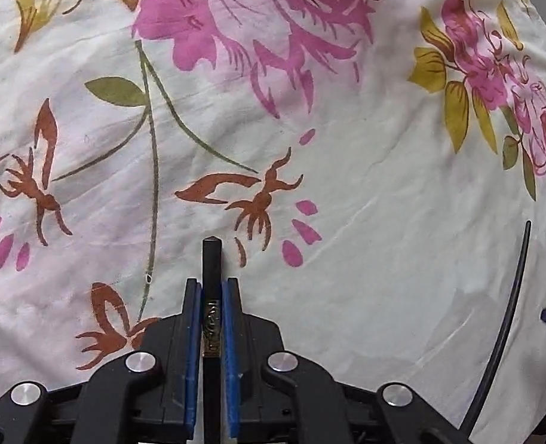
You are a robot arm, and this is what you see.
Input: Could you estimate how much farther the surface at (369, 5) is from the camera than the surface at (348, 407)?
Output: by 9.9 centimetres
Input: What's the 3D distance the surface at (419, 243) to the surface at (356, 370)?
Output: Just about 6.1 centimetres.
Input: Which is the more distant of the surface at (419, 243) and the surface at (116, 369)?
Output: My answer is the surface at (419, 243).
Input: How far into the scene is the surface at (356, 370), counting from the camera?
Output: It's roughly 14.0 centimetres from the lens.
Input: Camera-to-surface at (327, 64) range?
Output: The camera is 15.9 centimetres from the surface at (327, 64).
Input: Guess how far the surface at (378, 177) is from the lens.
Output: Approximately 15.6 centimetres.
